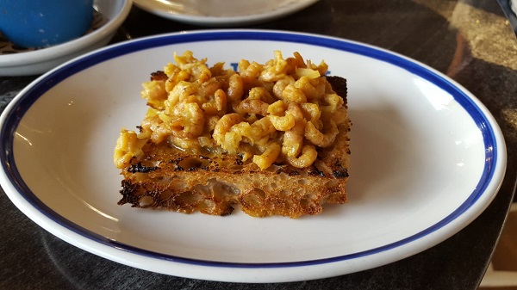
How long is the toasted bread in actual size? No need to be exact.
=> 11 centimetres
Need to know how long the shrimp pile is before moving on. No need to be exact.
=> 11 centimetres
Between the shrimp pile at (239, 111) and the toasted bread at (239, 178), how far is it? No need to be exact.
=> 3 centimetres
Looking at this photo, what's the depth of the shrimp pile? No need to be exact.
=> 37 centimetres
